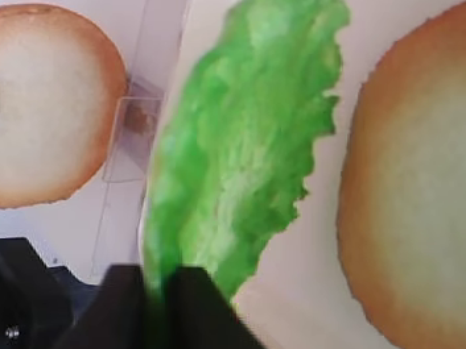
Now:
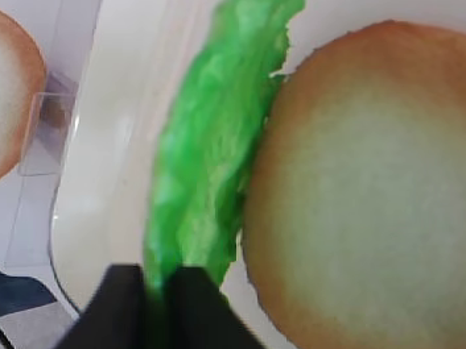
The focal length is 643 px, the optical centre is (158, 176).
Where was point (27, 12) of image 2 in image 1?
[104, 17]
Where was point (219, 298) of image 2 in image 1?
on the gripper
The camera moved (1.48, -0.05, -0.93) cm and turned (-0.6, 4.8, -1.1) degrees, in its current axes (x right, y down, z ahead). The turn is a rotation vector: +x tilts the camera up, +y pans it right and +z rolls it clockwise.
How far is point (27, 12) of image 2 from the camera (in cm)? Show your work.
Match in image 1: (104, 17)
Lens distortion: small
Corrected for the turn = (104, 17) rotated by (0.6, -4.8, 1.1) degrees = (52, 7)
Shift in x = 52 − 27 = 25 px
Pixels from centre = 52 − 158 = -106 px
Depth = (focal length × move right − pixels from centre × move ahead) / shift = (643 × 1.48 − (-106) × (-0.93)) / 25 = (951.64 − 98.58) / 25 = 853.06 / 25 = 34.1 cm
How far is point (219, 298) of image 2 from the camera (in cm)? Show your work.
Match in image 1: it moves with the camera, so can't triangulate
Estimated depth ≈ 10.4 cm
